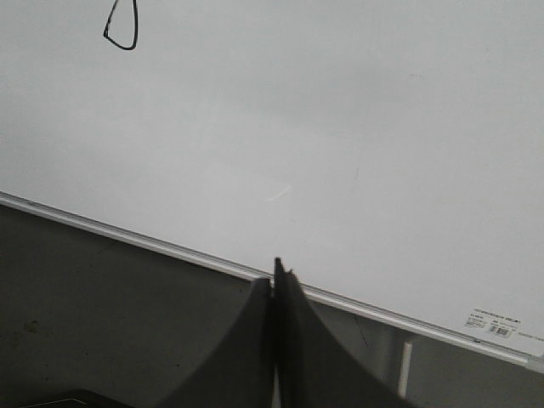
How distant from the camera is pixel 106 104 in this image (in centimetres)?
41.6

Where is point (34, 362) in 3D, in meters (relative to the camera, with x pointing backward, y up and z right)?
(-1.063, -0.424, -0.592)

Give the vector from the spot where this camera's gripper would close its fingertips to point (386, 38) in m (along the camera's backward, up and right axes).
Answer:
(-0.210, 0.153, 0.088)

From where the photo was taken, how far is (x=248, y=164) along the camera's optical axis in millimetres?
409

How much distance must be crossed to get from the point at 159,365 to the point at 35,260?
18.31 inches

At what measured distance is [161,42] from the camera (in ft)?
1.224

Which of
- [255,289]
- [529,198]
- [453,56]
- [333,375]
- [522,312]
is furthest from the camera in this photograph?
[522,312]

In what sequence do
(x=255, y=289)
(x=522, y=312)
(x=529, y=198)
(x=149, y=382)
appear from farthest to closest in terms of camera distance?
(x=149, y=382) → (x=522, y=312) → (x=529, y=198) → (x=255, y=289)

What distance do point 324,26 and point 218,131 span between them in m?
0.135

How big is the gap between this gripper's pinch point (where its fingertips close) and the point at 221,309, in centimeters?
106.3

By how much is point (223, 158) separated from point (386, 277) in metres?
0.206

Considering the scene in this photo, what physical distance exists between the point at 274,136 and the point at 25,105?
0.266m

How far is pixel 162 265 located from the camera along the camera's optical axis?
3.865 feet

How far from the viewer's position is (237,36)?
1.159 ft

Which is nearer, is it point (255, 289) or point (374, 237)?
point (255, 289)

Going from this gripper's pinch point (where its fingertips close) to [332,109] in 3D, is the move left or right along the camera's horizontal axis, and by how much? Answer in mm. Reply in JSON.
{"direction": "right", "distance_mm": 52}

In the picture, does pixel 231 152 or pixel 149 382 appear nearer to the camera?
pixel 231 152

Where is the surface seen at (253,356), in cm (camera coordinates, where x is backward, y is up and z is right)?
(-7.5, -2.9, -0.3)

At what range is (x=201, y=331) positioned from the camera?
1.108 meters

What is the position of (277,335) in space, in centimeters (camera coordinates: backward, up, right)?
(-8.9, -3.0, 0.2)

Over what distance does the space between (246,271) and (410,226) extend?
186 millimetres

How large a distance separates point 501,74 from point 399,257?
18.9 cm

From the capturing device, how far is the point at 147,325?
1.111 m

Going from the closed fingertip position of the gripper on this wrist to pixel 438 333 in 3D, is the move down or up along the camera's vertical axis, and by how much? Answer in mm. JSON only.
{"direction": "down", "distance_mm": 115}

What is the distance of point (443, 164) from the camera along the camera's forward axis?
0.363m

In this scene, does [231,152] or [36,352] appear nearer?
[231,152]

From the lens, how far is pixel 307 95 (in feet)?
1.191
